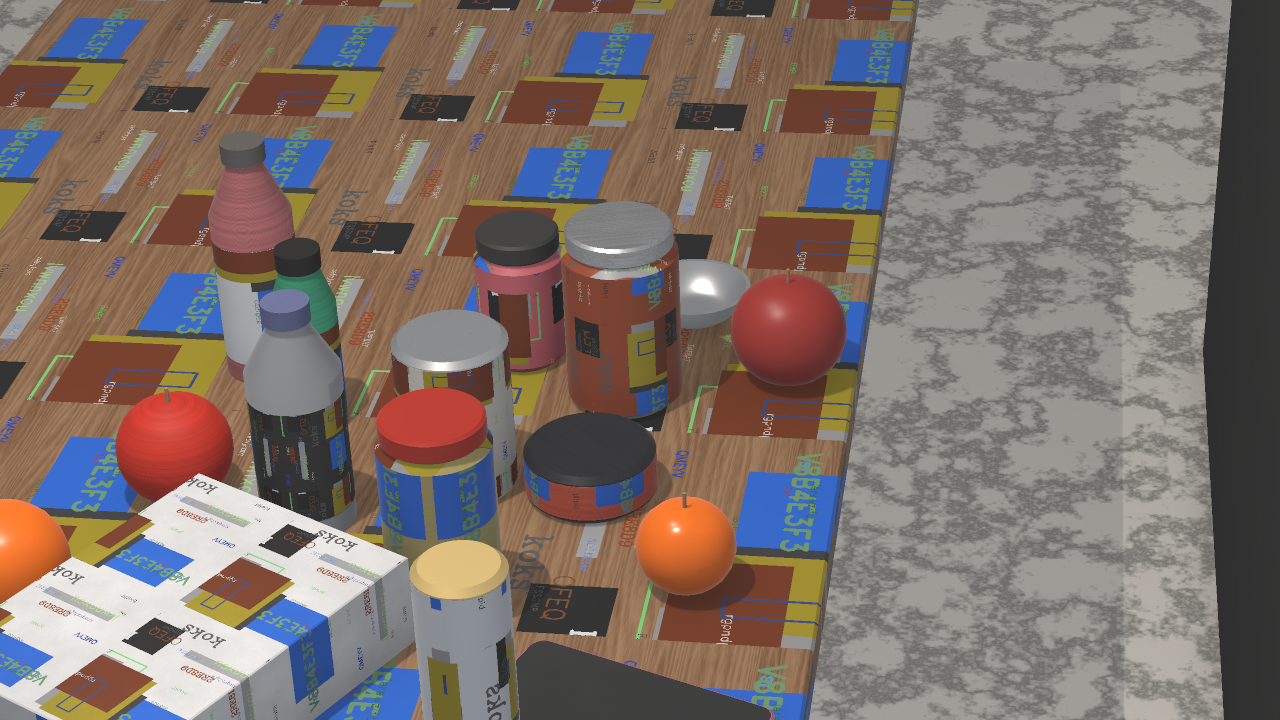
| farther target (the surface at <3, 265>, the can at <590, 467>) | surface at <3, 265> |
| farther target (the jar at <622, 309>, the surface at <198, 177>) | surface at <198, 177> |
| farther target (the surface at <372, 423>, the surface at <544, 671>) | surface at <372, 423> |
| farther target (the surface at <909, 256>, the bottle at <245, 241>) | surface at <909, 256> |
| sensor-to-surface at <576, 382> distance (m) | 1.8 |
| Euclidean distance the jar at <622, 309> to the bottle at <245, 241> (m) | 0.3 |
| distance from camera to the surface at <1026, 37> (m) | 3.8 |
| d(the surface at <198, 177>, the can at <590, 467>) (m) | 0.6 |
